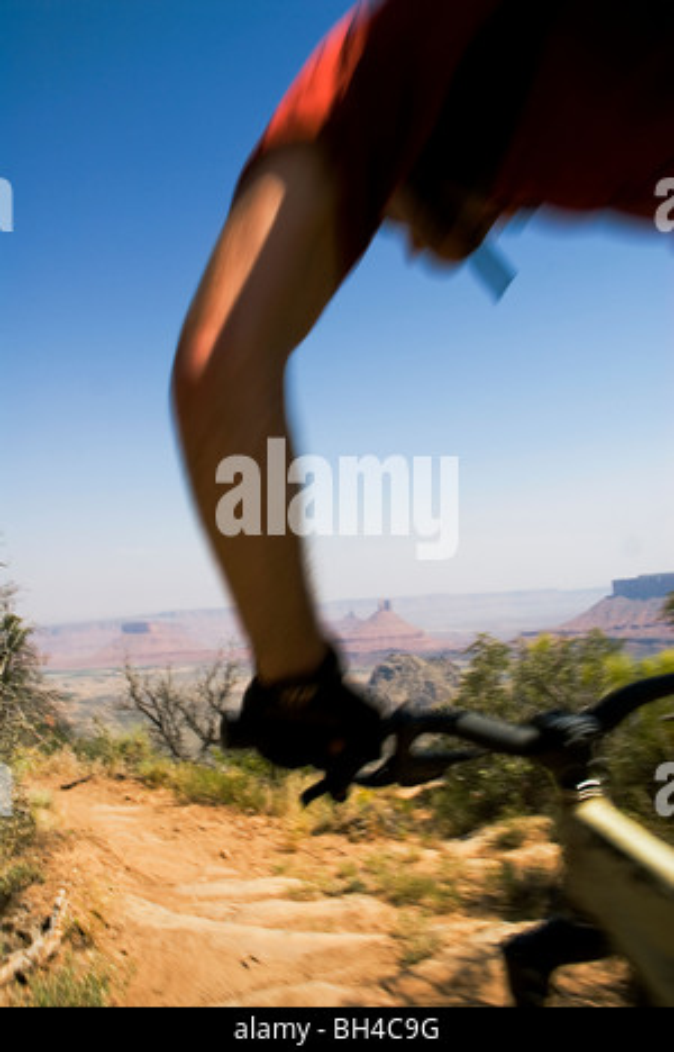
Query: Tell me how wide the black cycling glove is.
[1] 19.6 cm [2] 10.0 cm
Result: [2]
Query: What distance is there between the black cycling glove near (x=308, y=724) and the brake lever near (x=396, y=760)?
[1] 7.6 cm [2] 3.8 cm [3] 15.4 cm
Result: [3]
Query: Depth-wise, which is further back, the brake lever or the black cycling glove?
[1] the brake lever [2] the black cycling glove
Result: [1]
